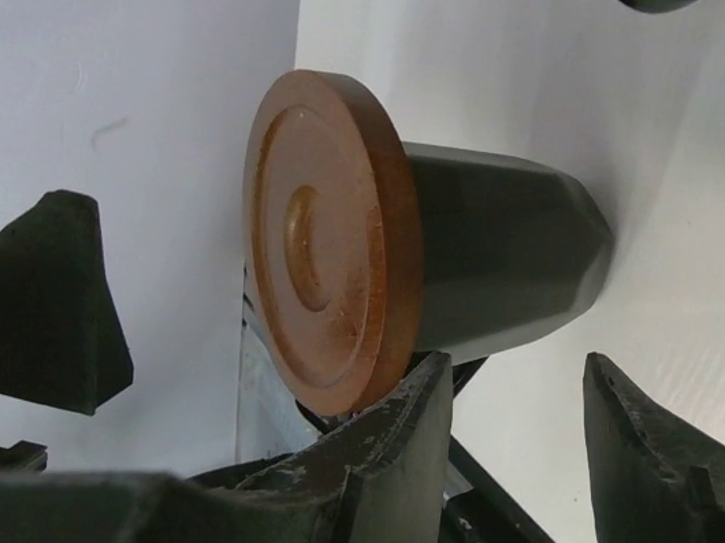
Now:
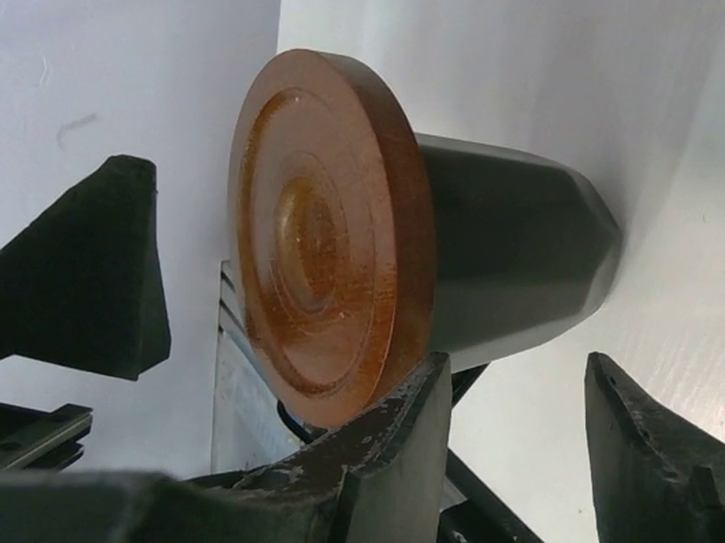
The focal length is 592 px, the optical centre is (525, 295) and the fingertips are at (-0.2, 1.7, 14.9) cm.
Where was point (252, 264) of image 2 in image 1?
[264, 265]
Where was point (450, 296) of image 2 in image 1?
[444, 295]
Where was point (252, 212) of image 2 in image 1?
[263, 217]
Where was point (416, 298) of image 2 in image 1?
[404, 299]
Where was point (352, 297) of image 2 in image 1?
[349, 297]
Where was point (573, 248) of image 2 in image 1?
[563, 249]
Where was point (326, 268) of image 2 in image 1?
[328, 270]
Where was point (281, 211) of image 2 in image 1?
[289, 216]
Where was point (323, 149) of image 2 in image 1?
[323, 161]
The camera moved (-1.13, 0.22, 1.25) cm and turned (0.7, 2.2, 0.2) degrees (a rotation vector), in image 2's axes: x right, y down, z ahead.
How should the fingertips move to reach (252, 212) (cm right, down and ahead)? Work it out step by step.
Match in image 1: (263, 217)
Lens distortion: small, but the point shifts too little to triangulate reliably
Depth ≈ 19.8 cm
Right of the camera = (x - centre x) * depth / focal length = (252 - 525) * 19.8 / 592 = -9.1 cm
Down from the camera = (y - centre y) * depth / focal length = (212 - 295) * 19.8 / 592 = -2.8 cm
From the fingertips = (right, down, depth) - fingertips = (-9.1, -2.8, 19.8) - (-0.2, 1.7, 14.9) = (-8.9, -4.5, 4.9) cm
Would the fingertips close on that exact spot? no
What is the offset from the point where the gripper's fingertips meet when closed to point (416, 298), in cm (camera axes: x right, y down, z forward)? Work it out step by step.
Match in image 1: (404, 299)
Lens distortion: small
Without the rotation = (404, 299) rotated by (-0.7, -2.2, -0.2) degrees = (380, 307)
Disparity in x = 380 - 416 = -36 px
Pixels from centre = 380 - 525 = -145 px
Depth = (focal length * move right - pixels from centre * move ahead) / disparity = (592 * (-1.13) - (-145) * 1.25) / (-36) = (-668.96 - (-181.25)) / (-36) = -487.71 / (-36) = 13.5 cm
Right of the camera = (x - centre x) * depth / focal length = (416 - 525) * 13.5 / 592 = -2.5 cm
Down from the camera = (y - centre y) * depth / focal length = (298 - 295) * 13.5 / 592 = 0.1 cm
From the fingertips = (right, down, depth) - fingertips = (-2.5, 0.1, 13.5) - (-0.2, 1.7, 14.9) = (-2.3, -1.6, -1.4) cm
Would the fingertips close on that exact spot? no
